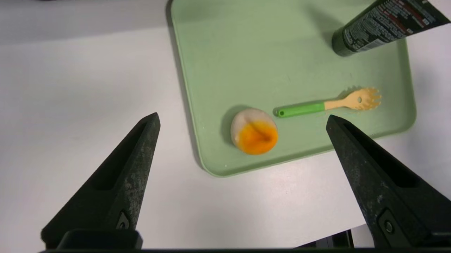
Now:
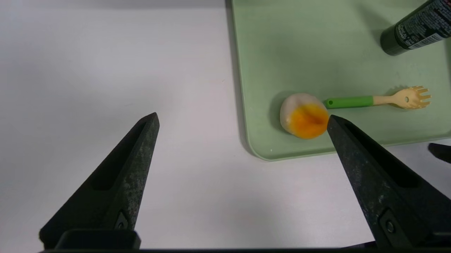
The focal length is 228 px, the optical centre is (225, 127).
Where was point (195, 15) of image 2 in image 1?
[135, 36]
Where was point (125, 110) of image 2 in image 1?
[73, 143]
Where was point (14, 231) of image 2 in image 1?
out of view
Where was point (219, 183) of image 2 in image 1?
[177, 203]
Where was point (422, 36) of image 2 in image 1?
[367, 41]
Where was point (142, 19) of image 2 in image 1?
[79, 46]
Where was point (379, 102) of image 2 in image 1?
[330, 107]
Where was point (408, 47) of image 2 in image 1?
[356, 50]
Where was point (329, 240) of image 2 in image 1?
[288, 242]
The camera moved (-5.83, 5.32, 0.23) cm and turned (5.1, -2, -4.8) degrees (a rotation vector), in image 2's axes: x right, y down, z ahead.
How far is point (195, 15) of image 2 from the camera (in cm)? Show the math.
Same point in image 1: (135, 36)
Lens distortion: small
Corrected for the turn = (135, 36) rotated by (-5.1, 2, 4.8) degrees = (153, 53)
Parallax in x = 153 − 195 = -42 px
Pixels from centre = 153 − 225 = -72 px
Depth = (focal length × move right − pixels from centre × move ahead) ÷ parallax = (228 × (-5.83) − (-72) × 0.23) ÷ (-42) = (-1329.24 − (-16.56)) ÷ (-42) = -1312.68 ÷ (-42) = 31.3 cm
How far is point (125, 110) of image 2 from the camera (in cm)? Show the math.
Same point in image 1: (73, 143)
Lens distortion: small
Corrected for the turn = (73, 143) rotated by (-5.1, 2, 4.8) degrees = (82, 151)
Parallax in x = 82 − 125 = -43 px
Pixels from centre = 82 − 225 = -143 px
Depth = (focal length × move right − pixels from centre × move ahead) ÷ parallax = (228 × (-5.83) − (-143) × 0.23) ÷ (-43) = (-1329.24 − (-32.89)) ÷ (-43) = -1296.35 ÷ (-43) = 30.1 cm
